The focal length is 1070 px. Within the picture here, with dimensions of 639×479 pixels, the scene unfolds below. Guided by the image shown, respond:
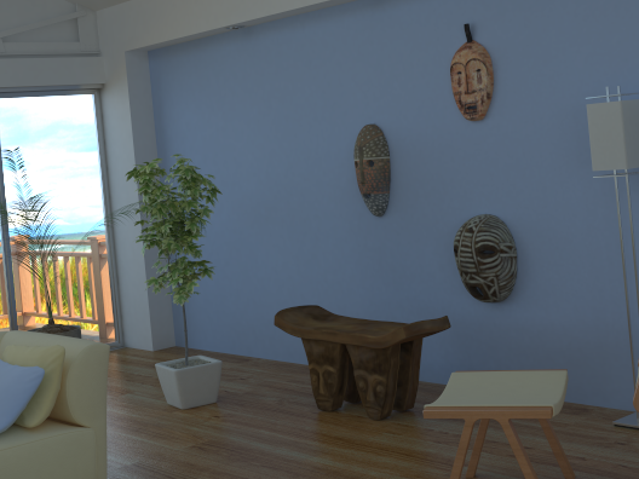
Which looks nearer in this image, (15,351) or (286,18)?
(15,351)

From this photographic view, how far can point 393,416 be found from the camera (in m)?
5.46

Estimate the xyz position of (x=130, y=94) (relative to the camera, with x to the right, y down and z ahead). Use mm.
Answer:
(-1382, -1054, 7725)

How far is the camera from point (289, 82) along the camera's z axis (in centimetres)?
669

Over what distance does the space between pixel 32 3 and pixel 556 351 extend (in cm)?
453

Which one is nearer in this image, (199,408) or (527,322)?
(527,322)

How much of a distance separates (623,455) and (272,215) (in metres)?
3.06

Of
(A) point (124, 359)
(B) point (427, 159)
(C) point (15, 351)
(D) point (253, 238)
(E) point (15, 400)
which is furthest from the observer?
(A) point (124, 359)

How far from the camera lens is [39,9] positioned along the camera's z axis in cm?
766

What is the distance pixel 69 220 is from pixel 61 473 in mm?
3807

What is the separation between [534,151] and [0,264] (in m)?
3.95

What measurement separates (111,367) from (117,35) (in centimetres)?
239

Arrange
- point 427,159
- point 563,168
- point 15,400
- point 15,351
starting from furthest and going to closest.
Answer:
point 427,159, point 563,168, point 15,351, point 15,400

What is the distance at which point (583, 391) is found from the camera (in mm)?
5374

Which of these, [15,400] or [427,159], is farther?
[427,159]

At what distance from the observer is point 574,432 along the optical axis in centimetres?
493

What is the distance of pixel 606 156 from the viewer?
4801mm

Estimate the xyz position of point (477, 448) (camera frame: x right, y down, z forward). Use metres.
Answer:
(0.63, 0.83, 4.39)

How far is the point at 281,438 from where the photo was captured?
5227mm

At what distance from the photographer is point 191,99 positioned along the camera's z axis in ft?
24.6

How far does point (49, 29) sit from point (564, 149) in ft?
13.7

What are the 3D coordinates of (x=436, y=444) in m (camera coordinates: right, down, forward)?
(0.52, 0.91, 4.91)

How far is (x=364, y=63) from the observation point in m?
6.18
